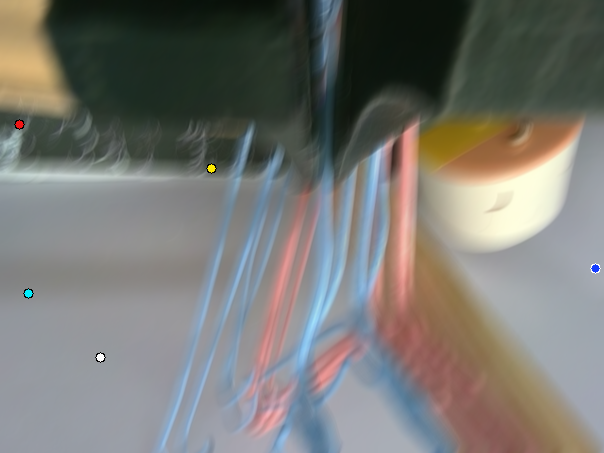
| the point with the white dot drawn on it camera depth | 36.1 centimetres |
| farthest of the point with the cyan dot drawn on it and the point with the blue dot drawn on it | the point with the blue dot drawn on it |
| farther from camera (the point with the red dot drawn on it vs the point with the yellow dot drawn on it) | the point with the yellow dot drawn on it |
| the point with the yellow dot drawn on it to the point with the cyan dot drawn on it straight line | 31.3 centimetres |
